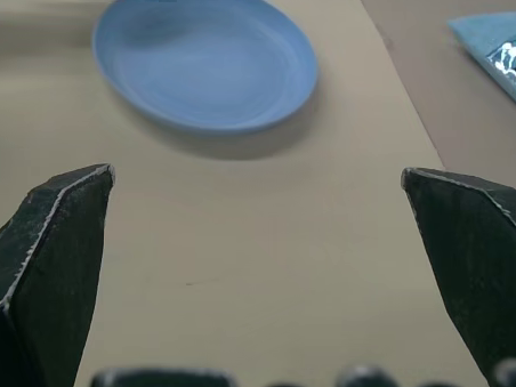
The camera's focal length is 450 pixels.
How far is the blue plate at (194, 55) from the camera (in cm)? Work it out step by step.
Physical size ≈ 19.0 cm
Endpoints: (93, 42), (318, 72)
Size in pixels = √((318 - 93)² + (72 - 42)²) = 227 px
Depth = focal length · physical size / size in pixels = 450 · 19.0 / 227 = 37.7 cm
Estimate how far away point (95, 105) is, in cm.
33.8
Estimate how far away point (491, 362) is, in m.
0.073
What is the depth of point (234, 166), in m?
0.327
